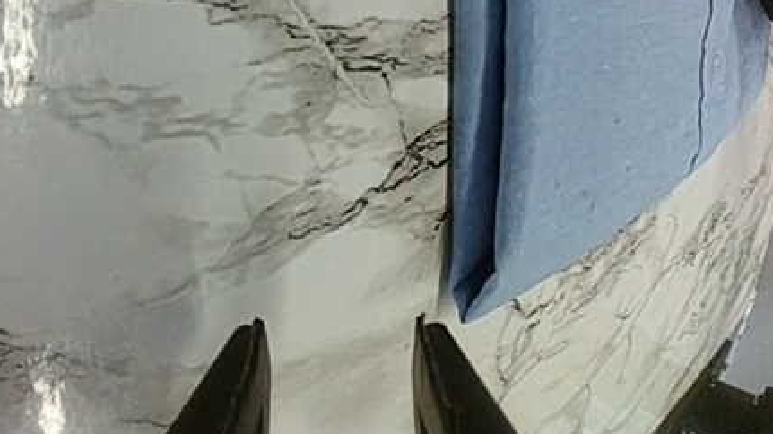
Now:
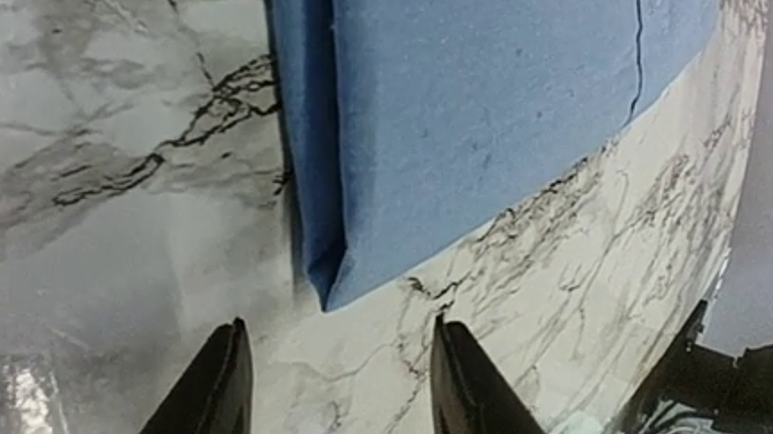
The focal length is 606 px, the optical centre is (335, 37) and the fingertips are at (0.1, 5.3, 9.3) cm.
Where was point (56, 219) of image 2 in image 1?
[288, 250]
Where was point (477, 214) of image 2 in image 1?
[580, 248]
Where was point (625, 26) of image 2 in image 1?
[690, 94]
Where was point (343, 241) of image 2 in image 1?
[492, 266]
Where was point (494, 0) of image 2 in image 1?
[604, 80]
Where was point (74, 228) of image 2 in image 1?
[298, 257]
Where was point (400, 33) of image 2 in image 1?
[550, 110]
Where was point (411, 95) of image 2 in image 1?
[552, 157]
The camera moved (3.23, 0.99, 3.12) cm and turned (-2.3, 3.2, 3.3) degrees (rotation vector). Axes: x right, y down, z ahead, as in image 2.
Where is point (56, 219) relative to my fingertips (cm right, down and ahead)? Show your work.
In image 1: (288, 250)
Lens distortion: too large to triangulate
Estimated depth ≈ 9.1 cm
Right of the camera ≈ -4.7 cm
Down from the camera ≈ 3.1 cm
Offset = (right, down, depth) - fingertips = (-4.7, 3.1, 9.1) - (0.1, 5.3, 9.3) = (-4.8, -2.2, -0.2) cm
Is that point where the fingertips would close? no
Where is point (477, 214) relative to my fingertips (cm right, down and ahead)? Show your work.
In image 1: (580, 248)
Lens distortion: too large to triangulate
Estimated depth ≈ 16.6 cm
Right of the camera ≈ 4.1 cm
Down from the camera ≈ 5.1 cm
Offset = (right, down, depth) - fingertips = (4.1, 5.1, 16.6) - (0.1, 5.3, 9.3) = (4.0, -0.2, 7.3) cm
Is that point where the fingertips would close? no
